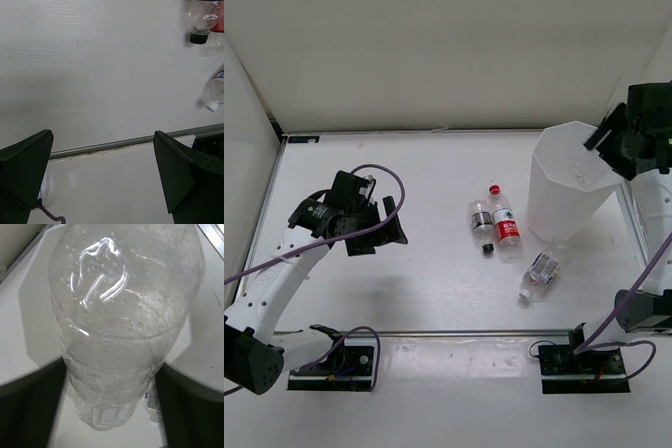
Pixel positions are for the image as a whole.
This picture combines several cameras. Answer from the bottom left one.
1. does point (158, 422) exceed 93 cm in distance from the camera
no
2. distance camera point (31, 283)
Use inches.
~9.9 in
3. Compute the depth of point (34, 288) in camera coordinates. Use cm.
~25.6 cm
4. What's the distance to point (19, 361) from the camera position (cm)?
~64.1 cm
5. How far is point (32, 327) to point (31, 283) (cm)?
~6.0 cm
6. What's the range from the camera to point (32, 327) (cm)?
~26.0 cm
